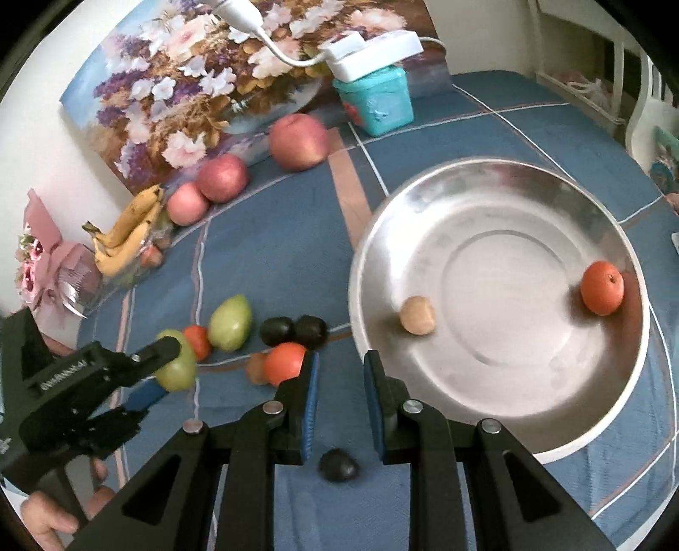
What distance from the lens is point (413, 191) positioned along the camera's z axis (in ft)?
0.65

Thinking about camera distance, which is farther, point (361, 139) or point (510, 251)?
point (361, 139)

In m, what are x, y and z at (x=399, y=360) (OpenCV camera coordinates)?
(0.040, 0.046, 0.164)

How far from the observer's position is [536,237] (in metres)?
0.17

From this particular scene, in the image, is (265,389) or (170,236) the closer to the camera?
(265,389)

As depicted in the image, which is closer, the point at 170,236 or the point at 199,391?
the point at 199,391

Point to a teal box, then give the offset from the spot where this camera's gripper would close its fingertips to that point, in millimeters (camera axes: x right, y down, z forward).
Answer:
[376,100], offset (43, -265, 119)

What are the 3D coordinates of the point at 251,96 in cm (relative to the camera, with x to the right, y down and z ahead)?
(-12.8, -28.5, 28.7)

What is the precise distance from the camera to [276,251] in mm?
259

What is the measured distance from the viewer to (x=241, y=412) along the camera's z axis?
198mm

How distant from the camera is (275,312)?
229 mm

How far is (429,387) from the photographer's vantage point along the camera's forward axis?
154mm

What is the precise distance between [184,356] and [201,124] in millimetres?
350

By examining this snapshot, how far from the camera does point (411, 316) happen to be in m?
0.17

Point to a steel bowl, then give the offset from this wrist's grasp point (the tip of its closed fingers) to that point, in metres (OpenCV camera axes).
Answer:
[501, 403], offset (0.105, 0.037, 0.005)

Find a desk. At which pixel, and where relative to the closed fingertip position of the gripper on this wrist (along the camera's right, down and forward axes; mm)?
(425, 127), offset (108, -244, 142)

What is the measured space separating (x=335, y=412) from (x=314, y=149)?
0.28 meters

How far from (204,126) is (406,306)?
39.3 cm

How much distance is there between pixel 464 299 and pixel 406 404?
4.96 inches

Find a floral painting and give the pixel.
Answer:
(178, 89)

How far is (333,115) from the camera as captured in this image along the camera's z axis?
13.09 inches
